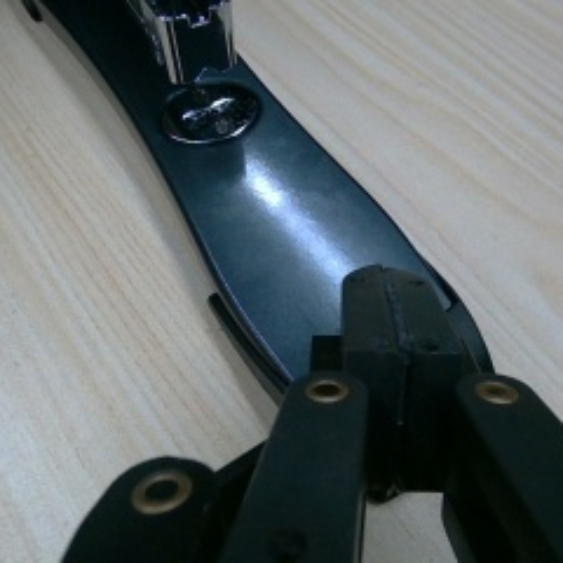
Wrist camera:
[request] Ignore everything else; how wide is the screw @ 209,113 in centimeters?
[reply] 2.7 cm
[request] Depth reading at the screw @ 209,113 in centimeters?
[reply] 14.7 cm
